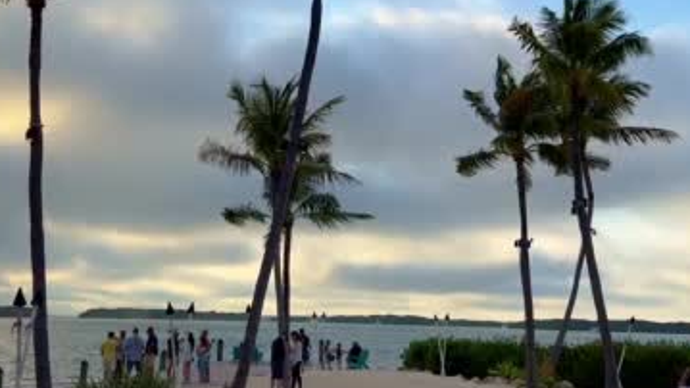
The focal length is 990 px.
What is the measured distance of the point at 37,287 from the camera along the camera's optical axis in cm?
1804

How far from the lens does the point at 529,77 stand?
32.3 m

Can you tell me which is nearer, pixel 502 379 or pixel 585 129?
pixel 585 129

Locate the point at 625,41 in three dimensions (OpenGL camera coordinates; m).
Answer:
(7.69, 4.19, -26.85)

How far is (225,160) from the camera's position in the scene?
3896 cm

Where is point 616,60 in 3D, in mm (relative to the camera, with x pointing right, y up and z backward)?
(7453, 3675, -26986)

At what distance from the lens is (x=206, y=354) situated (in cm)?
3608

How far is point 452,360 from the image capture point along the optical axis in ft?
155

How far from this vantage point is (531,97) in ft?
104

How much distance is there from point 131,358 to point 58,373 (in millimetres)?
23576

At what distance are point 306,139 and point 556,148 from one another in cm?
1016

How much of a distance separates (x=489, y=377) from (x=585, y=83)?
18500 millimetres

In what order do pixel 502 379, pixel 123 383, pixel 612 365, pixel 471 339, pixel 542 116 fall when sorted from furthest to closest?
pixel 471 339, pixel 502 379, pixel 542 116, pixel 612 365, pixel 123 383

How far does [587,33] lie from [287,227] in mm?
19003

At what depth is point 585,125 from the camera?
94.3 feet

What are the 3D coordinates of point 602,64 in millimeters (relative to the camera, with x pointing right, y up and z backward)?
(7063, 3559, -26914)

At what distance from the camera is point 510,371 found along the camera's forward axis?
40516mm

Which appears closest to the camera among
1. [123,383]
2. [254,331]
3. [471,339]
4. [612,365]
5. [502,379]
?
[123,383]

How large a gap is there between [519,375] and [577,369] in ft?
8.67

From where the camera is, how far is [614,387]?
26.8 metres

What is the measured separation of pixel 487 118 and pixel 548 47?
7046 millimetres

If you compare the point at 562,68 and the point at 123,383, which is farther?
the point at 562,68

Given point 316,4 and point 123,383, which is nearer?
point 123,383
